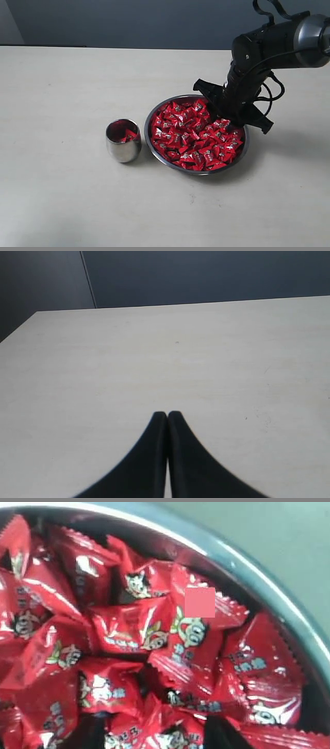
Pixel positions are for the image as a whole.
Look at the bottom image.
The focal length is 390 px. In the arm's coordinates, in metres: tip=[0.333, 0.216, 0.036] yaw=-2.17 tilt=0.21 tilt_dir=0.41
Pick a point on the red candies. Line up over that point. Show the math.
Red candies: at (103, 636)
Where the gripper would land: (167, 705)
Offset right in the image ≈ -0.028 m
Offset up in the image ≈ 0.023 m
Image right, in the arm's axes = (cos(yaw), sin(yaw)) = (cos(-2.17), sin(-2.17)) = (-0.564, -0.826)
Image up, in the arm's axes = (-sin(yaw), cos(yaw)) = (0.826, -0.564)
Move = offset right × image right + offset up × image up = -0.028 × (-0.564, -0.826) + 0.023 × (0.826, -0.564) = (0.035, 0.010) m
Goal = tip + move = (0.333, 0.216) + (0.035, 0.010) = (0.368, 0.226) m
Distance to move = √(0.035² + 0.010²) = 0.036 m
Lined up to begin with (within 0.02 m)? 0.036 ≥ 0.02, so no
